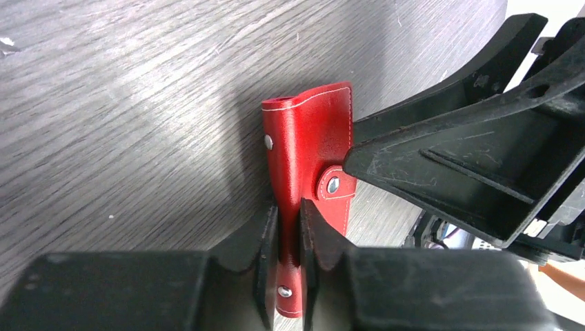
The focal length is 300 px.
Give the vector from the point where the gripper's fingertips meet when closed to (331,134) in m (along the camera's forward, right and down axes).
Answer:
(0.001, 0.023, -0.035)

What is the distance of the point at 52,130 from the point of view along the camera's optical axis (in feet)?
0.259

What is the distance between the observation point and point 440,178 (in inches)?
5.44

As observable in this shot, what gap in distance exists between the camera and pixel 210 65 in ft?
0.359

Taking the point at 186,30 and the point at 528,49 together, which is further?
the point at 528,49

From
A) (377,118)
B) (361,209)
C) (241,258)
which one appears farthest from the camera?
(361,209)

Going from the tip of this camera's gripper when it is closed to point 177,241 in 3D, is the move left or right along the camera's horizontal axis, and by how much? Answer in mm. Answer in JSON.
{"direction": "left", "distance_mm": 42}

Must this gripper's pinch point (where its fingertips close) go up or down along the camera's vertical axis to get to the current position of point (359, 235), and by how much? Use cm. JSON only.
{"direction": "down", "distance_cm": 3.9}

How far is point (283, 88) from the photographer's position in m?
0.140

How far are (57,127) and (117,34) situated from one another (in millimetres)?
31

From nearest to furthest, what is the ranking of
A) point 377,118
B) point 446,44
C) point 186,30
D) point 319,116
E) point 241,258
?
1. point 241,258
2. point 186,30
3. point 319,116
4. point 377,118
5. point 446,44

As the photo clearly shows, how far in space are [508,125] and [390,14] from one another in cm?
11.6

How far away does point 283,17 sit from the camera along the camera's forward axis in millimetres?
130

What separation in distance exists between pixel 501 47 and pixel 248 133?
144 mm

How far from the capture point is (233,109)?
122 millimetres

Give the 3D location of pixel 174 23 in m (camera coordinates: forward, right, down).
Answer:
(0.096, -0.038, -0.046)

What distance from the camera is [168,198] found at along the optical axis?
0.110m

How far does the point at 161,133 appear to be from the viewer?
3.99 inches

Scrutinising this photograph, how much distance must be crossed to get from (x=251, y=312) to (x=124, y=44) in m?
0.082

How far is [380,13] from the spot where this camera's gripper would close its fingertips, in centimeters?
13.6

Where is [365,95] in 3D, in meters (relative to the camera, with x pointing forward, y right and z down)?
(0.199, 0.049, -0.048)

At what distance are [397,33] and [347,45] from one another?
65 mm

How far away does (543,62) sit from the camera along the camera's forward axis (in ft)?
0.488

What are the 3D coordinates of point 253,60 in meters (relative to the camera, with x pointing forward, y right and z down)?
(0.123, -0.016, -0.044)

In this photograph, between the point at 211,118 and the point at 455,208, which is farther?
the point at 455,208

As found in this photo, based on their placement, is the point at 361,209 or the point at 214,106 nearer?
the point at 214,106
